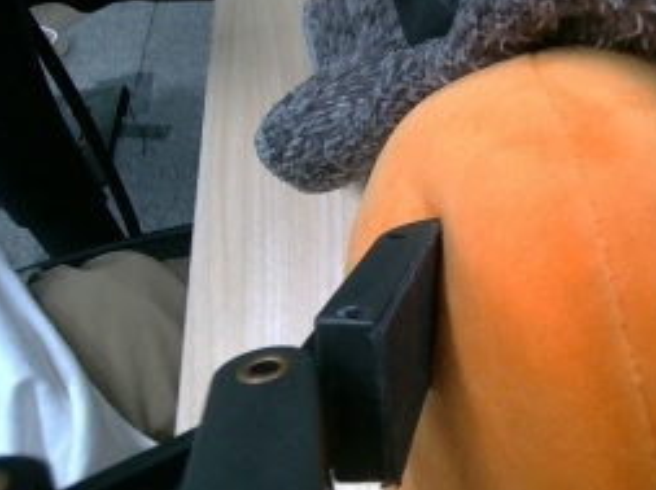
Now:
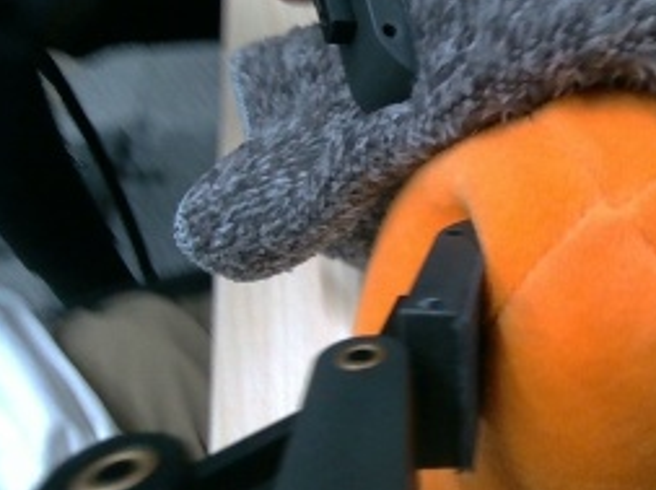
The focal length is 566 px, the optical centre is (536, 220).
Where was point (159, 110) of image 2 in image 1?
[158, 62]
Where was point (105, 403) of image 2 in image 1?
[79, 359]
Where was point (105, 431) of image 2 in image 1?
[76, 387]
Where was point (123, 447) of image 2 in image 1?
on the gripper
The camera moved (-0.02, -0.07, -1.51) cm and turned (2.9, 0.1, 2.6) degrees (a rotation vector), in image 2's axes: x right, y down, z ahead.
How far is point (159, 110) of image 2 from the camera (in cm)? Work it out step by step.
Match in image 1: (158, 62)
Lens distortion: small
Corrected for the turn = (158, 62) rotated by (-2.9, -0.1, -2.6) degrees = (155, 109)
Disparity in x = 155 − 159 = -4 px, too small to triangulate
Estimated depth ≈ 136.3 cm
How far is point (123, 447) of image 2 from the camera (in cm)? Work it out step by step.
Match in image 1: it moves with the camera, so can't triangulate
Estimated depth ≈ 5.5 cm
